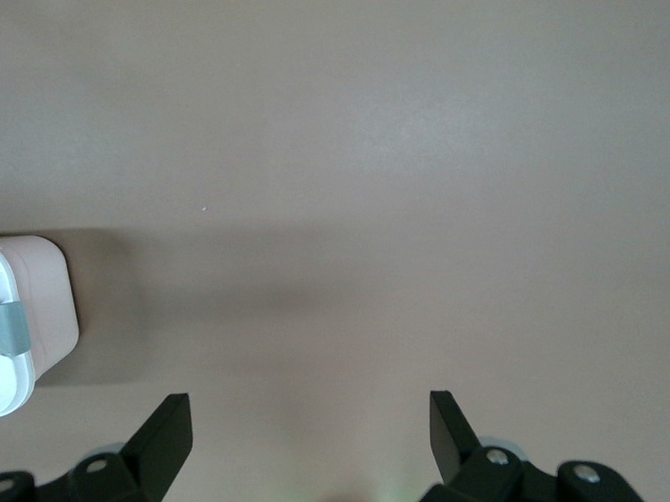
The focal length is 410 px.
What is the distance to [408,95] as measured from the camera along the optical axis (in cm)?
55.4

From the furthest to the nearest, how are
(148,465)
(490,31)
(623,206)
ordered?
(623,206), (490,31), (148,465)

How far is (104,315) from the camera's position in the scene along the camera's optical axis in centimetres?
63.7

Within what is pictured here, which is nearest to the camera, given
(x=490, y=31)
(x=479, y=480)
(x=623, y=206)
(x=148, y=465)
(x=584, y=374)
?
(x=479, y=480)

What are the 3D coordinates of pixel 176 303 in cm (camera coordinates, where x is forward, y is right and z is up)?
(62.9, -25.1, -8.0)

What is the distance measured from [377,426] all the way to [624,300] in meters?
0.423

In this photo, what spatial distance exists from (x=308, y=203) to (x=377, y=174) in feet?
0.353

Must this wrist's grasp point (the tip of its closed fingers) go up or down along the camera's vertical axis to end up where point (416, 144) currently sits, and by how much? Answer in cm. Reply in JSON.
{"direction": "up", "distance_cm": 21.1}

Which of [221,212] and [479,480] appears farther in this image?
[221,212]

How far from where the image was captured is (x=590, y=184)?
0.567 metres

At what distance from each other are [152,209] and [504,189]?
0.514 meters

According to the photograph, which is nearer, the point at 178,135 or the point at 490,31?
the point at 490,31

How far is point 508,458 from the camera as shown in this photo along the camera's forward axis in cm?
10.0

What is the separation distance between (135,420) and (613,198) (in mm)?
819

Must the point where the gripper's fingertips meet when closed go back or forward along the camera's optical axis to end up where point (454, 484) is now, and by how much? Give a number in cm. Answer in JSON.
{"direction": "back", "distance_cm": 7.7}

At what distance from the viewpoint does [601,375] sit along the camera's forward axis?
0.622 meters

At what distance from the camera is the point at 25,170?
59.8 centimetres

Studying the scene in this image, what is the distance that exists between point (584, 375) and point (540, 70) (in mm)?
458

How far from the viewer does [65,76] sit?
569 mm

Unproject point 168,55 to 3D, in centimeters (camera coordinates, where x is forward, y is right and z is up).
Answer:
(55.7, -23.5, 27.3)

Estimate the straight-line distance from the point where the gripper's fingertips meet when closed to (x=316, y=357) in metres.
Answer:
0.484

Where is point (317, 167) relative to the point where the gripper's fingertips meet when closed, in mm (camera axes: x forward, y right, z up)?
(415, -17, 181)

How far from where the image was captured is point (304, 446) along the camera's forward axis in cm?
66.8

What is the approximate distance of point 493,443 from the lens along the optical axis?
651 millimetres

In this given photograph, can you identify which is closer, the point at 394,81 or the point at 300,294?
the point at 394,81

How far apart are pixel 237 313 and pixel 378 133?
0.342 m

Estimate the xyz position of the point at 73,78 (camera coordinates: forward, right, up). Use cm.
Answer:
(56.9, -37.4, 24.7)
